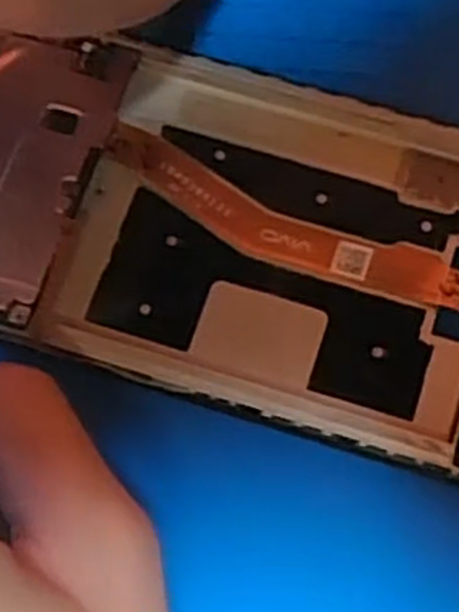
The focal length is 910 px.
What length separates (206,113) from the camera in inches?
7.77

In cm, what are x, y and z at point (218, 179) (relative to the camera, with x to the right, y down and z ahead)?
(-0.2, -2.6, 19.1)

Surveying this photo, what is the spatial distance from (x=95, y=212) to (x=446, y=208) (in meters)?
0.071

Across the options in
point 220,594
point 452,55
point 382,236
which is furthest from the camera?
point 452,55

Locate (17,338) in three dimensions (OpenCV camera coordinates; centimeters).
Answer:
(-4.1, 0.6, 17.9)

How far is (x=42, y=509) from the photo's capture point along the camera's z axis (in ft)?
0.459

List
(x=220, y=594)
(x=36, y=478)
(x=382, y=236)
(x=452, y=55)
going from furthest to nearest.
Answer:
(x=452, y=55) > (x=382, y=236) > (x=220, y=594) > (x=36, y=478)

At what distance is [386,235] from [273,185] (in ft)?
0.083

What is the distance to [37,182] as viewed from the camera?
0.189 m

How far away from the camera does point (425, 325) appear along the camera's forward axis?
179 mm

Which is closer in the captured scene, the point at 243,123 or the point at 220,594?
the point at 220,594

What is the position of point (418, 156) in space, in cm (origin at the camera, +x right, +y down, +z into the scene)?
(3.9, -3.1, 19.2)

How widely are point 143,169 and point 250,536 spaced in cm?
7.8

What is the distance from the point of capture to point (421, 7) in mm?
211

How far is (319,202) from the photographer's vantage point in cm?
18.9

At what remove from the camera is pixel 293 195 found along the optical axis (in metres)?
0.190

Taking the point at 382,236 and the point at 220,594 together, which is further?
the point at 382,236

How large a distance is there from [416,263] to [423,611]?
68 millimetres

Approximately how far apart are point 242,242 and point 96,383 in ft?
0.133

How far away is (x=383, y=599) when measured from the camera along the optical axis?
164 millimetres

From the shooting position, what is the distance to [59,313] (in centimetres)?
18.0

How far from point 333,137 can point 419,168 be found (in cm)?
1.9
